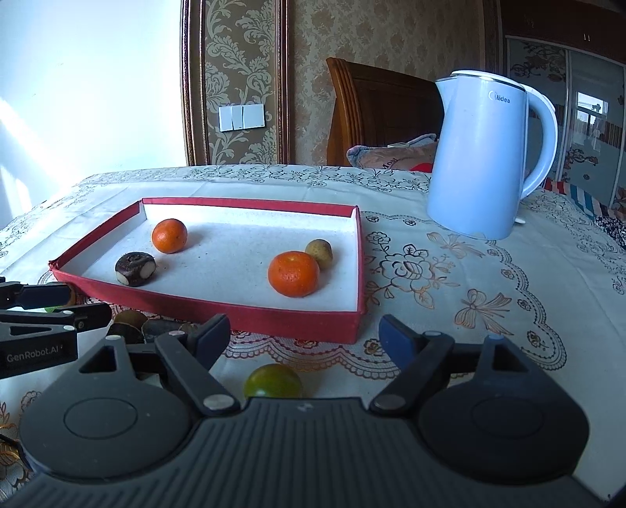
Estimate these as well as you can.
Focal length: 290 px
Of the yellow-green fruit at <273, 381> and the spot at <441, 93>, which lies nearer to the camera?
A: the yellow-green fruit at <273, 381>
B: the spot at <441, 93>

A

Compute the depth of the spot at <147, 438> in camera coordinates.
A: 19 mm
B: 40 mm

B

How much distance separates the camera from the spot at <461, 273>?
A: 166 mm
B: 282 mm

B

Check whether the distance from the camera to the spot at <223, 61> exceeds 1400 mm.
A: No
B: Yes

A

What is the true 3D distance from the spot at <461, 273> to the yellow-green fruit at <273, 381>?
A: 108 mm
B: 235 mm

B

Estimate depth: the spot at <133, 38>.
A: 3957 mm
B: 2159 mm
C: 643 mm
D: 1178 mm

C

